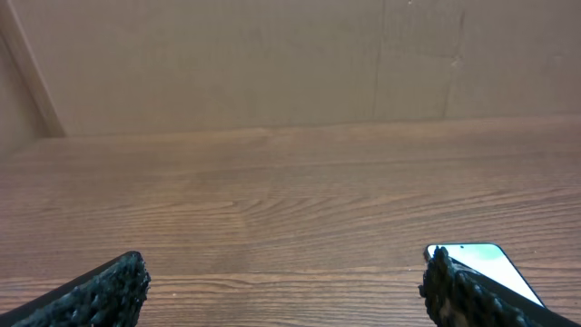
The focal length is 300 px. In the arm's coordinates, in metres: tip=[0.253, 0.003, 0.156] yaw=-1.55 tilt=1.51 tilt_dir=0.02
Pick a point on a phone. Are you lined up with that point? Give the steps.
Phone: at (483, 257)
Spot straight below the gripper: below the image
Gap right in the image ~ 0.186 m
Gap up in the image ~ 0.140 m
Image right, in the arm's axes = (cos(yaw), sin(yaw)) = (cos(-1.55), sin(-1.55)) = (0.021, -1.000)
Image up, in the arm's axes = (-sin(yaw), cos(yaw)) = (1.000, 0.021)
Move = gap right * image right + gap up * image up = 0.186 * (0.021, -1.000) + 0.140 * (1.000, 0.021) = (0.144, -0.183) m
Target = tip + move = (0.253, 0.003) + (0.144, -0.183) = (0.397, -0.180) m
Distance to move = sqrt(0.144**2 + (-0.183)**2) = 0.233 m
Lined up (within 0.02 m)? 0.233 >= 0.02, so no
